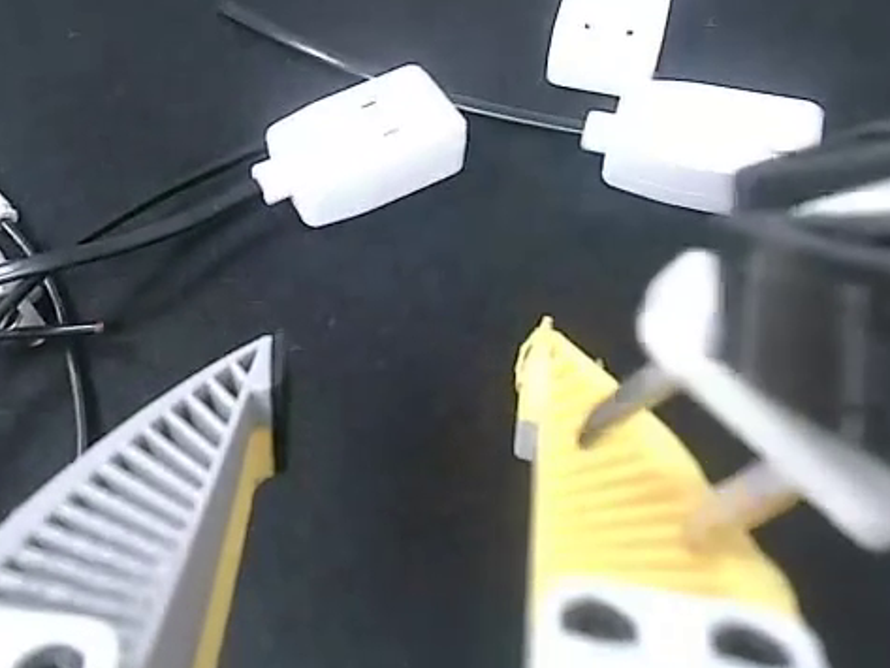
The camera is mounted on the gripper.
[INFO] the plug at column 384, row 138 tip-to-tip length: 5.7cm
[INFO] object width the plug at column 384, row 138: 3.4cm
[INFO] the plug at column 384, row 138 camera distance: 23.1cm
